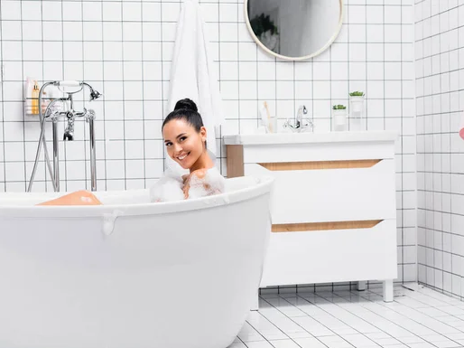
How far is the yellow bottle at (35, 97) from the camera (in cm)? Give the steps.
Opposite edges: (36, 80), (34, 114)
Physical span across the line of sight ≈ 16.6 cm
Span in pixels = √((36 − 34)² + (114 − 80)²) = 34 px
Focal length ≈ 720 px
Distance = focal length × physical span ÷ span in pixels = 720 × 16.6 ÷ 34 = 351.5 cm
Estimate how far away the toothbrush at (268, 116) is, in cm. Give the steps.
Opposite edges: (266, 101), (270, 132)
Physical span across the line of sight ≈ 16.7 cm
Span in pixels = √((270 − 266)² + (132 − 101)²) = 31 px
Distance = focal length × physical span ÷ span in pixels = 720 × 16.7 ÷ 31 = 387.9 cm
